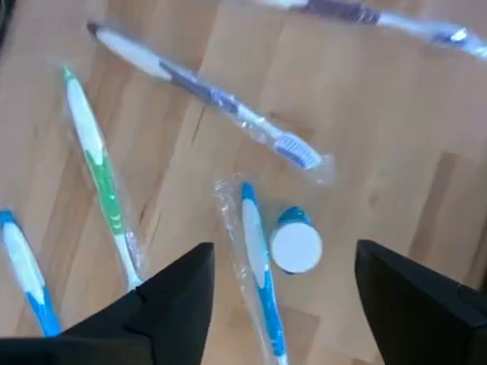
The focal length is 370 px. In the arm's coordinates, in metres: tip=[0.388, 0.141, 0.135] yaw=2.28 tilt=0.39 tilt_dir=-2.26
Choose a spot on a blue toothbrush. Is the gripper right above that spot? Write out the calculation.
Blue toothbrush: pixel (258, 252)
Where the gripper would land: (290, 243)
Offset right in the picture ≈ -0.021 m
Offset up in the picture ≈ -0.014 m
Picture right, in the arm's axes = (cos(yaw), sin(yaw)) = (cos(2.28), sin(2.28)) = (-0.651, 0.759)
Picture up, in the arm's axes = (-sin(yaw), cos(yaw)) = (-0.759, -0.651)
Move = offset right × picture right + offset up × picture up = -0.021 × (-0.651, 0.759) + (-0.014) × (-0.759, -0.651) = (0.024, -0.007) m
New position = tip + move = (0.388, 0.141) + (0.024, -0.007) = (0.412, 0.134) m
Length of the move = √(0.024² + (-0.007)²) = 0.025 m
Lined up (within 0.02 m)? 0.025 ≥ 0.02, so no
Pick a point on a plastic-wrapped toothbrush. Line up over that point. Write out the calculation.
Plastic-wrapped toothbrush: pixel (286, 143)
Where the gripper would land: (290, 243)
Offset right in the picture ≈ -0.002 m
Offset up in the picture ≈ 0.058 m
Picture right, in the arm's axes = (cos(yaw), sin(yaw)) = (cos(2.28), sin(2.28)) = (-0.651, 0.759)
Picture up, in the arm's axes = (-sin(yaw), cos(yaw)) = (-0.759, -0.651)
Move = offset right × picture right + offset up × picture up = -0.002 × (-0.651, 0.759) + 0.058 × (-0.759, -0.651) = (-0.043, -0.039) m
New position = tip + move = (0.388, 0.141) + (-0.043, -0.039) = (0.345, 0.102) m
Length of the move = √((-0.043)² + (-0.039)²) = 0.058 m
Lined up to begin with (within 0.02 m)? 0.058 ≥ 0.02, so no
